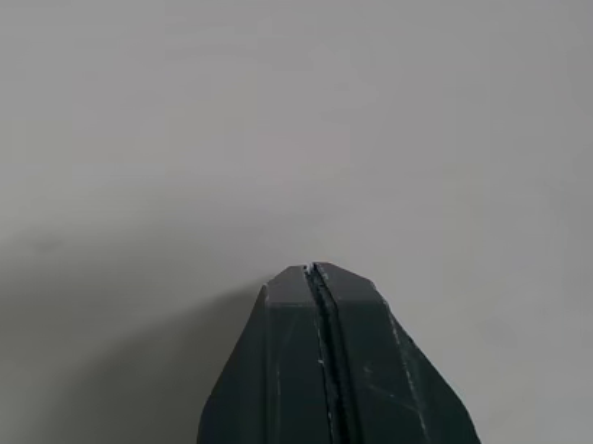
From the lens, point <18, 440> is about 3.4 inches away.
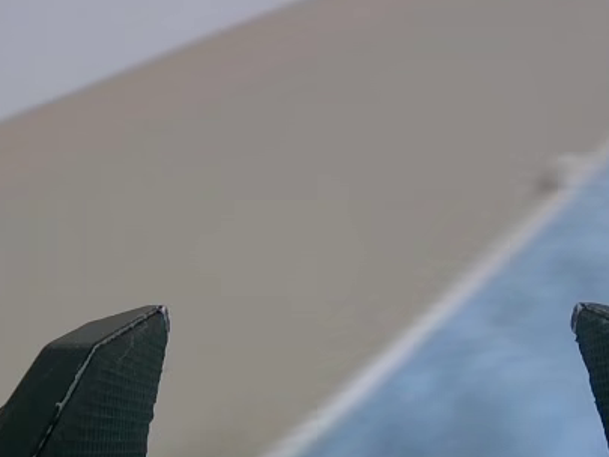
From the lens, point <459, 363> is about 7.0 inches away.
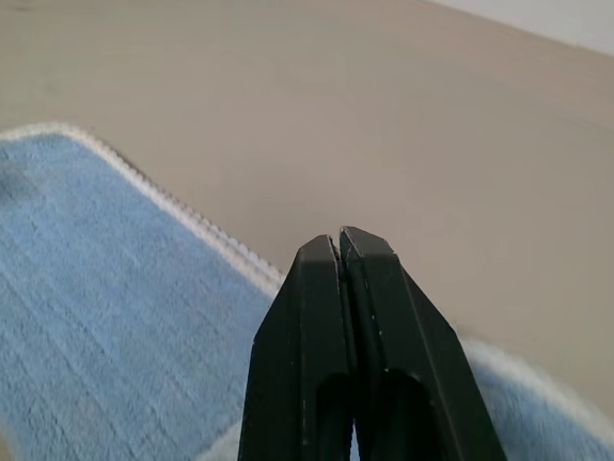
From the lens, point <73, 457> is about 4.8 inches away.
